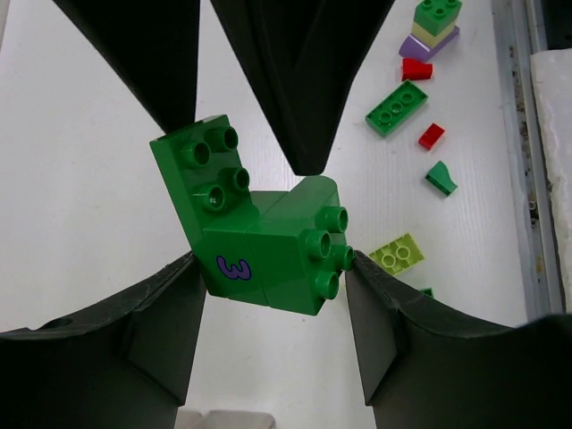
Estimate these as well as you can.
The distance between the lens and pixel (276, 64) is 0.079 metres.
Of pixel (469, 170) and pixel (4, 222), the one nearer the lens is pixel (469, 170).
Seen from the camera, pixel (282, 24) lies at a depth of 0.077 metres.
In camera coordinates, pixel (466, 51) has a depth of 0.390 metres.
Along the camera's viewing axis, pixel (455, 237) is 0.355 metres out.
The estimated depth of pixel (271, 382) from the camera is 0.363 metres.
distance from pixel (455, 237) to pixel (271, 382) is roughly 0.242 metres
